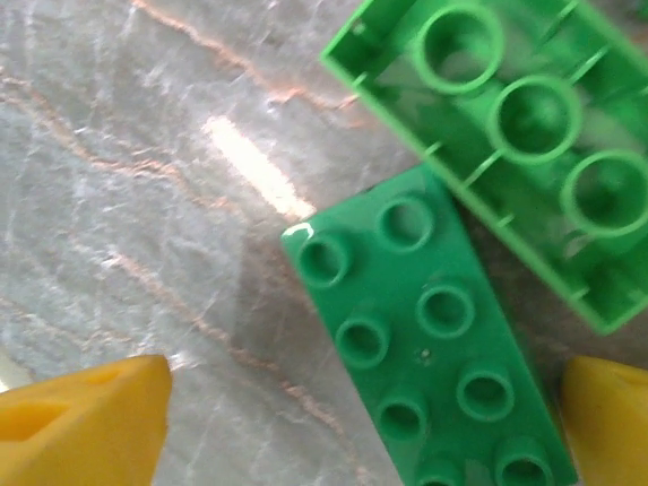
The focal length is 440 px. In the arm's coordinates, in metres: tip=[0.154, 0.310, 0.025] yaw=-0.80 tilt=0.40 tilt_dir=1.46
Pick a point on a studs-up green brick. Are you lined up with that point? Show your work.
Studs-up green brick: pixel (430, 339)
Spot straight below the gripper: (368, 377)
Offset right in the picture ≈ 0.013 m
Offset up in the picture ≈ 0.014 m
Picture right, in the arm's axes = (cos(yaw), sin(yaw)) = (cos(-0.80), sin(-0.80)) = (0.697, -0.717)
Picture up, in the arm's axes = (-sin(yaw), cos(yaw)) = (0.717, 0.697)
Move = offset right × picture right + offset up × picture up = 0.013 × (0.697, -0.717) + 0.014 × (0.717, 0.697) = (0.019, 0.000) m
New position = tip + move = (0.154, 0.310) + (0.019, 0.000) = (0.173, 0.310) m
Length of the move = √(0.019² + 0.000²) = 0.019 m
Lined up (within 0.02 m)? 0.019 < 0.02, so yes
